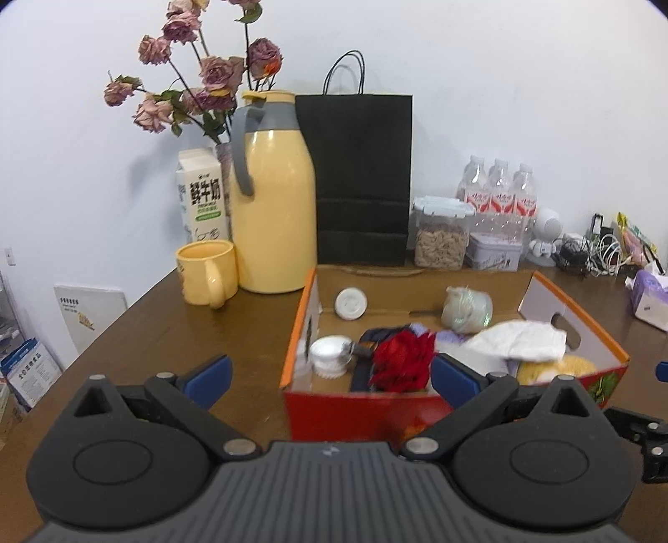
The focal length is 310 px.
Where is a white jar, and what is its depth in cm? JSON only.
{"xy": [327, 357], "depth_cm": 29.9}
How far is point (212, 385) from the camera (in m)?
0.115
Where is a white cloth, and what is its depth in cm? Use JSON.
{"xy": [517, 341], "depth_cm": 25.2}
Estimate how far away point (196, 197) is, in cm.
50.4
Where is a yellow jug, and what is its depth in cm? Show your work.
Pixel: (271, 209)
Edge pixels: (229, 192), (315, 192)
Apparent size = 315 − 229 = 86 px
Actual size ≈ 13.1 cm
Depth = focal length × actual size / apparent size = 310 × 13.1 / 86 = 47.2 cm
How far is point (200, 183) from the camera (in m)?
0.500
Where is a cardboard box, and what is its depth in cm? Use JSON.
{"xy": [363, 407], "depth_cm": 19.6}
